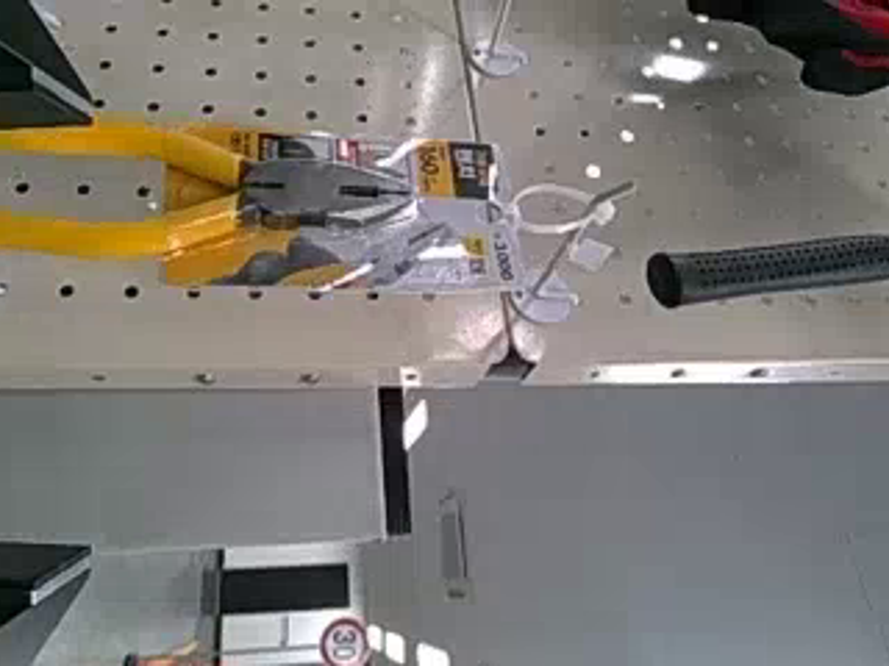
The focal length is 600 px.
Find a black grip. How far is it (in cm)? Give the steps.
Location: (784, 273)
Edges: (804, 242), (808, 289)
Span in the image = √((808 − 804)² + (289 − 242)²) = 47 px
Physical span ≈ 2.0 cm
Depth = focal length × physical span / span in the image = 600 × 2.0 / 47 = 25.5 cm
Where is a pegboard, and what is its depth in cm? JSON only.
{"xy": [231, 334], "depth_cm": 28.5}
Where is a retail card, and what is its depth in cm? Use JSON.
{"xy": [457, 178], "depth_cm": 24.4}
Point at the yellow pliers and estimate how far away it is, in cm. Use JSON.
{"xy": [95, 240], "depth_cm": 19.4}
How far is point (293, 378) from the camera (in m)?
0.292
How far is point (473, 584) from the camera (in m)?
0.916
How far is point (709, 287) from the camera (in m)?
0.245
